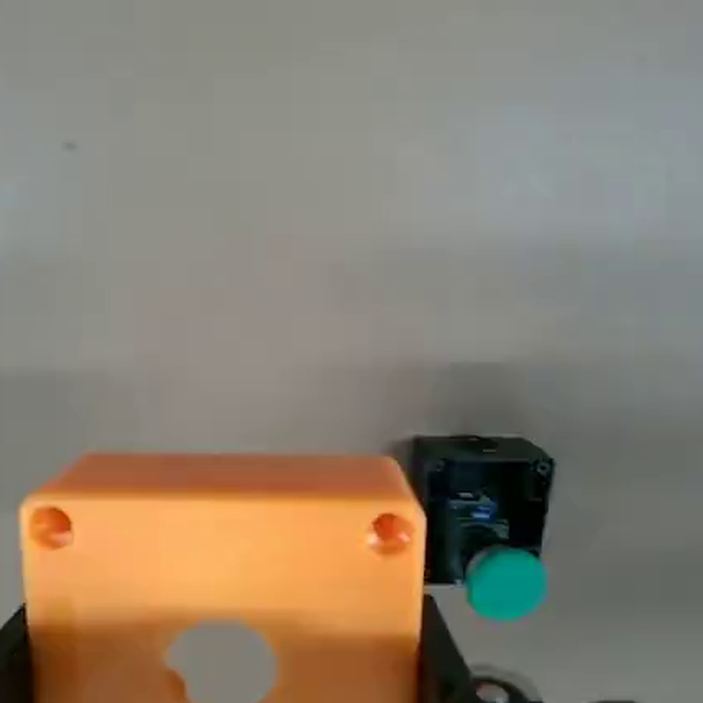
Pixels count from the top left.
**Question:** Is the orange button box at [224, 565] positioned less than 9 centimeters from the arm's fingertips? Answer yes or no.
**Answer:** Yes.

